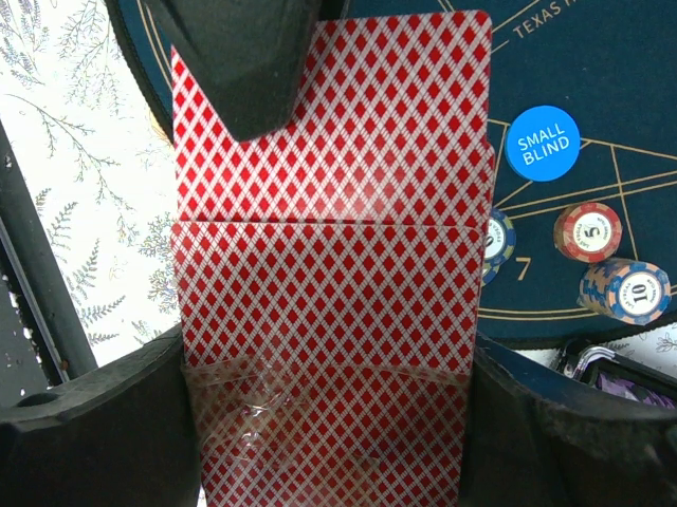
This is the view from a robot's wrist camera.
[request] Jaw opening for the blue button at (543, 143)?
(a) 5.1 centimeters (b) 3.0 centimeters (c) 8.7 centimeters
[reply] a
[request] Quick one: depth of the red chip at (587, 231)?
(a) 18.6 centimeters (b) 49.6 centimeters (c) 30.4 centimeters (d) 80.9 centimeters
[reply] c
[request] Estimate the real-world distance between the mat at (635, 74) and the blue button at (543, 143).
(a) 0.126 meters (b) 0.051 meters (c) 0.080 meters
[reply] c
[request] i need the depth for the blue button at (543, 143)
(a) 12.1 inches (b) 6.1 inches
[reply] a
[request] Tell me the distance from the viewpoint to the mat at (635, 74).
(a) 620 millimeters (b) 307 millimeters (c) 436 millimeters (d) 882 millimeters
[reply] b
